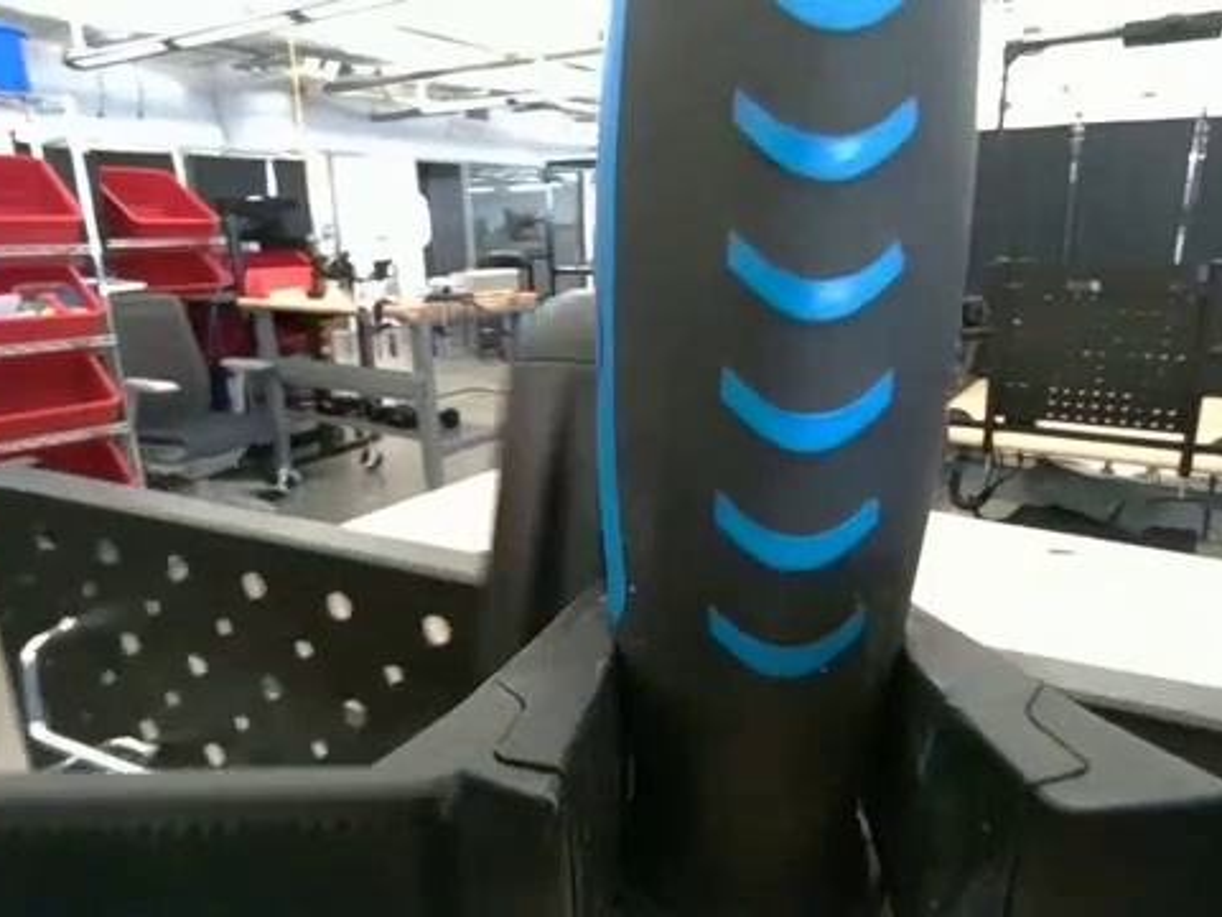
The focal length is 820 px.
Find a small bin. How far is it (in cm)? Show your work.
Location: (31, 396)
Edges: (13, 359), (23, 437)
Size in the image = √((23 − 13)² + (437 − 359)²) = 79 px
Real size ≈ 26.9 cm
Distance from the camera = focal length × real size / size in the image = 820 × 26.9 / 79 = 279.2 cm
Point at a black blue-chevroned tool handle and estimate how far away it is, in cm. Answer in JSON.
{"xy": [790, 103], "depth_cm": 6.0}
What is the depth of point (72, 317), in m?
2.835
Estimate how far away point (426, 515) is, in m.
1.460
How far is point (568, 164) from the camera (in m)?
4.924
